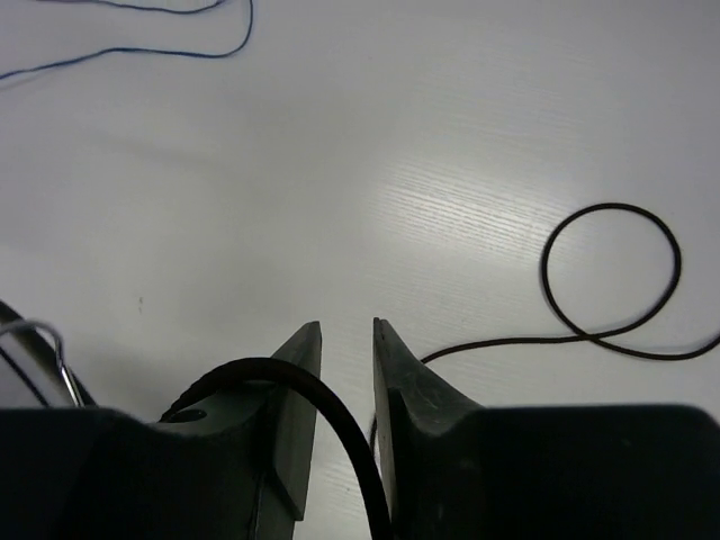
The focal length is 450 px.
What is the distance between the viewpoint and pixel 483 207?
1.128ft

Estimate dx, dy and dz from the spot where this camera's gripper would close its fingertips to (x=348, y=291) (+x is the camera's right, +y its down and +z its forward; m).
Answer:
(-0.005, -0.005, 0.193)

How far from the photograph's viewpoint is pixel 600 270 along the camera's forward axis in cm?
34.0

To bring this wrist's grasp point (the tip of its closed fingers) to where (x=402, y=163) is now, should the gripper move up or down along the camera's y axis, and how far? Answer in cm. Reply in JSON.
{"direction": "up", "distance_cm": 10.5}

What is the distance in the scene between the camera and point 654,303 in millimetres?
338

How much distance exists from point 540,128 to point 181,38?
295mm

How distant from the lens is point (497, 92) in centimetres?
34.9

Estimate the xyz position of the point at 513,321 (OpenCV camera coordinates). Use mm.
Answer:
(116, 37, 339)

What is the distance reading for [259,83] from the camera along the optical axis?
13.83 inches

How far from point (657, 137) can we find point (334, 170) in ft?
0.836

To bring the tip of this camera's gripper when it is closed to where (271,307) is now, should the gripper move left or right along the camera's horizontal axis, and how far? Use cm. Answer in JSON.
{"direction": "left", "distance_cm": 6.4}

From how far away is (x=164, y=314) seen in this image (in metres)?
0.343

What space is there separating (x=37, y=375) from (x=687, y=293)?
50.6 cm

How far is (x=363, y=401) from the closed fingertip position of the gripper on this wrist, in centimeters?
20.4

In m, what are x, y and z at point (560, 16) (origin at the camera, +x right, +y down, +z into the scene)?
(0.159, -0.206, 0.352)

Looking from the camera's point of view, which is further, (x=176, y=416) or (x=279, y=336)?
(x=279, y=336)

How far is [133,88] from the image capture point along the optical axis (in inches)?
13.86

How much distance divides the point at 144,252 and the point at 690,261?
1.390 feet

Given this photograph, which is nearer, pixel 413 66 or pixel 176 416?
pixel 176 416

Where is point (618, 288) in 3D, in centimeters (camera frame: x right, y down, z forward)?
(19.7, 1.2, 33.9)

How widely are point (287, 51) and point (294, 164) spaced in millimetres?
93

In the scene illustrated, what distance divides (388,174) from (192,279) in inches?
6.78

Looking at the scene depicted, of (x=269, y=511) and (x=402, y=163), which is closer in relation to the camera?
(x=269, y=511)

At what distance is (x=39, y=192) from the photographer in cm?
34.9

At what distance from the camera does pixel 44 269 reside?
0.345 metres
